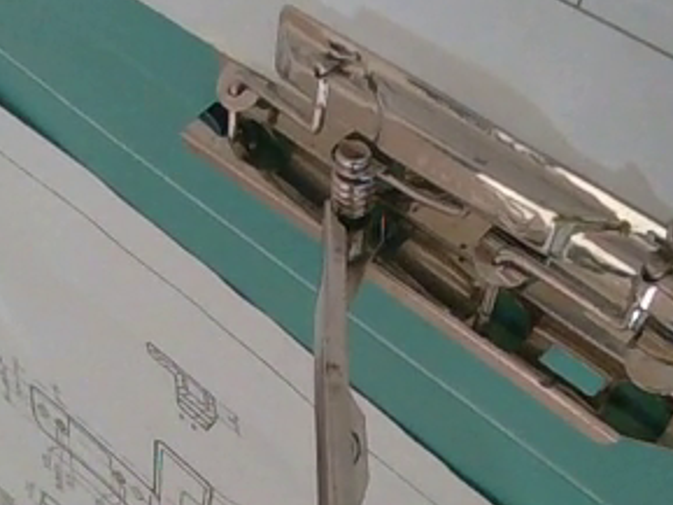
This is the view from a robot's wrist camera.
How far back is pixel [129, 115] relative to the metal clip at [487, 245], as seen by the camera? Use a full sentence.
Relative to the metal clip at [487, 245], pixel [129, 115] is further back by 5.2 cm.
